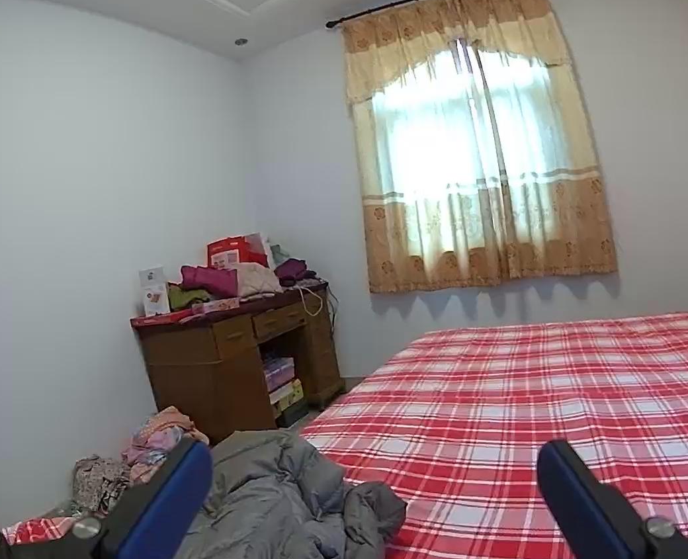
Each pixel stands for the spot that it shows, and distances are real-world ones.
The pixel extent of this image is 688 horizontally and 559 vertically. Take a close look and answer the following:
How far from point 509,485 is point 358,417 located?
394mm

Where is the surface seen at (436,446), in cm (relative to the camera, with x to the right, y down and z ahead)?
(15.2, 27.6, 62.1)

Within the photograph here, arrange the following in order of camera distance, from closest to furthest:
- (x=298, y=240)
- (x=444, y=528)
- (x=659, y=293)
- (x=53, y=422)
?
(x=444, y=528) < (x=53, y=422) < (x=659, y=293) < (x=298, y=240)

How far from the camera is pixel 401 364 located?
1193mm

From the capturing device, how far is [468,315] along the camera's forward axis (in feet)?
7.621

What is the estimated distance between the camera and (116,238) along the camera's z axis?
1882mm

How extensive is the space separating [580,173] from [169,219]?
7.642 feet

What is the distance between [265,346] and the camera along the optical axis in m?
2.379

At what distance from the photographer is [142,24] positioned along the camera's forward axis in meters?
1.995

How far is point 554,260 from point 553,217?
0.784 feet

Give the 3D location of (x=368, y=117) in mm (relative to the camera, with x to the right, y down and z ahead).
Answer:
(141, -1021, 2408)

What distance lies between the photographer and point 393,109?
233.1cm

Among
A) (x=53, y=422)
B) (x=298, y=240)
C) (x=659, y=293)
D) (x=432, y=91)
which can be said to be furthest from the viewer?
(x=298, y=240)

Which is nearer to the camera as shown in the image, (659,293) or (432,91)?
(659,293)

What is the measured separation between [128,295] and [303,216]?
1.283 m

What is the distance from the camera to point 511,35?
76.33 inches

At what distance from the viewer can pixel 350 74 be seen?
2.432m

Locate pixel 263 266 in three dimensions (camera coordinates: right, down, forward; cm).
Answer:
(-46.8, -7.8, 234.3)

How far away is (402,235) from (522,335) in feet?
4.044

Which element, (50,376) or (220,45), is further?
(220,45)

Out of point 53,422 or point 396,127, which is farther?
point 396,127

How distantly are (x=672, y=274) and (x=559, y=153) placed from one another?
0.930 m

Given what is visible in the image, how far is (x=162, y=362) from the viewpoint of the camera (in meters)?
1.878
